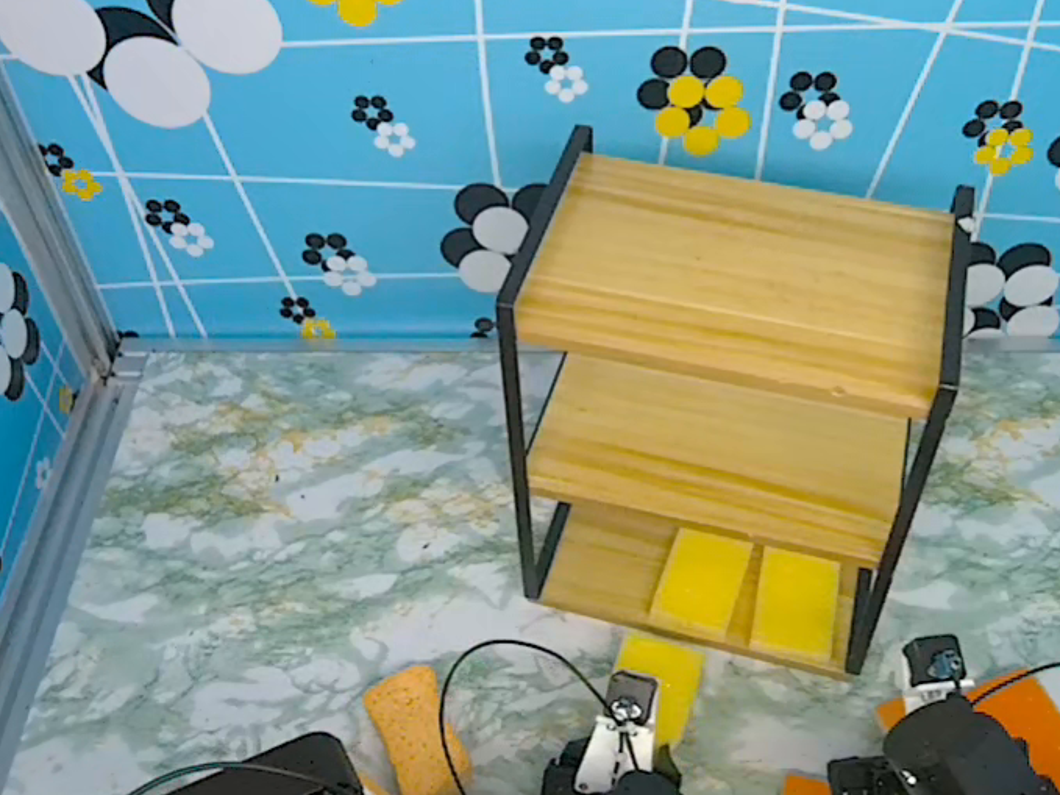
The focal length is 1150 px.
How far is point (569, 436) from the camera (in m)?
0.936
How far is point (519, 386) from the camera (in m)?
0.802
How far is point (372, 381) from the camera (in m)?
1.197
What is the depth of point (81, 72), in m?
1.025
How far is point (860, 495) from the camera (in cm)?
88.5
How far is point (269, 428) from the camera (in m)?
1.163
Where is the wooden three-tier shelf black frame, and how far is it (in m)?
(689, 350), 0.755 m
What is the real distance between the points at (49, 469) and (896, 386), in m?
0.869
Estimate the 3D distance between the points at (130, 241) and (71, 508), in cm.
27.6
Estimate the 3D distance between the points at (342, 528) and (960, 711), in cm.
61.6
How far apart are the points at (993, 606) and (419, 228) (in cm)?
66.0
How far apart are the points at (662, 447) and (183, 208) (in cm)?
56.3
